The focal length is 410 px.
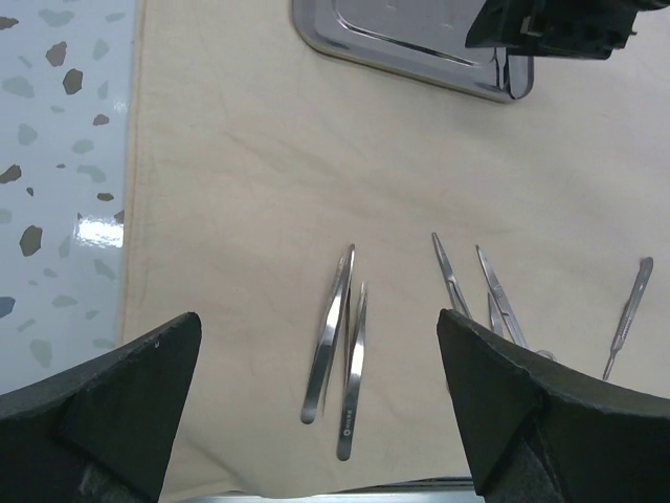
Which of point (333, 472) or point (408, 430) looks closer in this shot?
point (333, 472)

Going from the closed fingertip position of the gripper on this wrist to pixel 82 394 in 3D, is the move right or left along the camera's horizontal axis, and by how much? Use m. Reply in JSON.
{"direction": "left", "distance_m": 0.043}

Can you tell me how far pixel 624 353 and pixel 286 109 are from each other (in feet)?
1.26

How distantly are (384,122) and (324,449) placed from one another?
0.877ft

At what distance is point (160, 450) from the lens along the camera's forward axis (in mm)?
114

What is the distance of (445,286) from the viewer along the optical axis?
1.127ft

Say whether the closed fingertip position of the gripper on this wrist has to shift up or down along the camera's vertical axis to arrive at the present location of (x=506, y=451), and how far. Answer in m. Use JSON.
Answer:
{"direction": "down", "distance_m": 0.020}

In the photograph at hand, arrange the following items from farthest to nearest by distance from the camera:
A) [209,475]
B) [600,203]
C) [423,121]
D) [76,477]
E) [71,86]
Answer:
[600,203] > [423,121] > [71,86] > [209,475] > [76,477]

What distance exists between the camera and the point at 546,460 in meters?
0.07

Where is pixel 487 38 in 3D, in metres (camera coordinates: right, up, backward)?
(0.112, 0.167, -0.311)

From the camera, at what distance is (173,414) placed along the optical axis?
0.12 m

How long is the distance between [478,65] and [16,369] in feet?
1.46

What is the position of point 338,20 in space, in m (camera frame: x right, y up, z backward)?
(-0.003, 0.208, -0.359)

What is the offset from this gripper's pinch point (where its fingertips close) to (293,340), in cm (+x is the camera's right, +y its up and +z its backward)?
(-2.7, -3.8, -15.2)

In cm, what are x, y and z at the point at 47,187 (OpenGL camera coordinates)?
(-20.0, 4.6, -27.4)

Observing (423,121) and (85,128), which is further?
(423,121)

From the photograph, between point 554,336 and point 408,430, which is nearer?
point 408,430

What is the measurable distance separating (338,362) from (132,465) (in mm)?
215

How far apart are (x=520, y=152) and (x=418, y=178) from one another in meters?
0.12

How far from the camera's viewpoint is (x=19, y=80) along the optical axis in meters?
0.28

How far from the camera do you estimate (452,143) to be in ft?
1.22

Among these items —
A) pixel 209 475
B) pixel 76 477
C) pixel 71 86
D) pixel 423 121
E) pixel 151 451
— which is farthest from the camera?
pixel 423 121

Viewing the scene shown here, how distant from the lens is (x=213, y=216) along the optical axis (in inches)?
11.78

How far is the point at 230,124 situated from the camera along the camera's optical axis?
1.034ft

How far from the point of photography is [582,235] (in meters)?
0.40

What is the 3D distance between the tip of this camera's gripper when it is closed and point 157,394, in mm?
58

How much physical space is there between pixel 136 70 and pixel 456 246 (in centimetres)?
29.0
